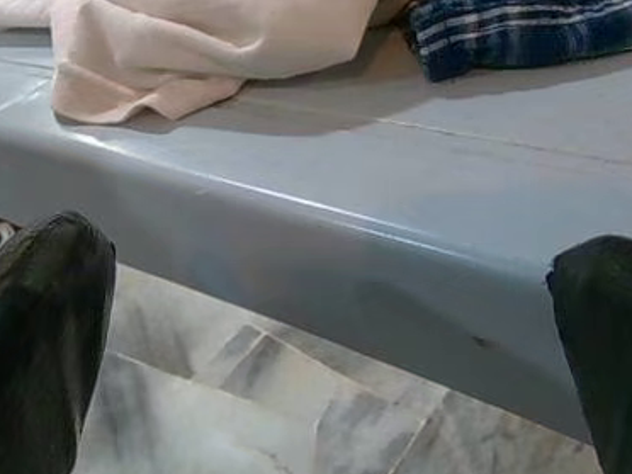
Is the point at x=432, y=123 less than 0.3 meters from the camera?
Yes

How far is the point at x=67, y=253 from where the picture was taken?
0.085 meters

